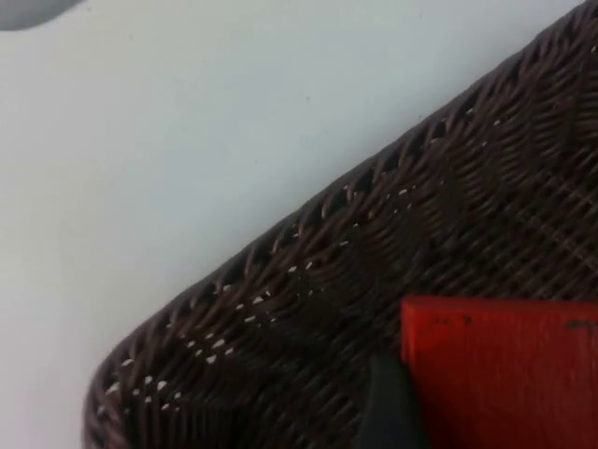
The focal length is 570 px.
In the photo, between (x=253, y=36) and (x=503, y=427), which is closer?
(x=503, y=427)

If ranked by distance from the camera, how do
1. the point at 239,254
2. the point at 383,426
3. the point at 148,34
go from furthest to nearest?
the point at 148,34 > the point at 239,254 > the point at 383,426

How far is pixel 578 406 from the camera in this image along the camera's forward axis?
10.5 cm

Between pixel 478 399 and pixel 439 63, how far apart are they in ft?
0.774

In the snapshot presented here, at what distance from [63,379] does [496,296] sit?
20.0 cm

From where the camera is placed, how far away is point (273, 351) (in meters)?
0.237

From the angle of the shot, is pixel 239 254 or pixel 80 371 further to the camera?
pixel 80 371

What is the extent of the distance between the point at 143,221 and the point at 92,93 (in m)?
0.087

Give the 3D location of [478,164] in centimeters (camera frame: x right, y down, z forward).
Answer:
(7.2, -2.9, 23.5)

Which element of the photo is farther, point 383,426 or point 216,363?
point 216,363

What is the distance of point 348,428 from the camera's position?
234mm

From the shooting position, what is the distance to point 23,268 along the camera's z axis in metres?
0.292

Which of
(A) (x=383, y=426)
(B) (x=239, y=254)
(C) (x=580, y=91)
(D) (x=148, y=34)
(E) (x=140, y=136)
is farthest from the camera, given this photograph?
(D) (x=148, y=34)

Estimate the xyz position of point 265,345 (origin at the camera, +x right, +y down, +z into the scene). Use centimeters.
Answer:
(-1.5, 4.5, 23.2)

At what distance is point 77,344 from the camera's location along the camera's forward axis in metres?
0.275

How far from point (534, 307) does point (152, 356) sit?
13.3 cm

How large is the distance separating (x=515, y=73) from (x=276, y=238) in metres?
0.111

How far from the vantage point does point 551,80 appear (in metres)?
0.229

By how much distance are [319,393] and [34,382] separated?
0.136 m

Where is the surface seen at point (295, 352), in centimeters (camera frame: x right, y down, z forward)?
(-0.3, 5.0, 24.4)

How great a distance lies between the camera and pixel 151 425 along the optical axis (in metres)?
0.200

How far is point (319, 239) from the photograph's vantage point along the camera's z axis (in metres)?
0.209

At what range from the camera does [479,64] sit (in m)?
0.302
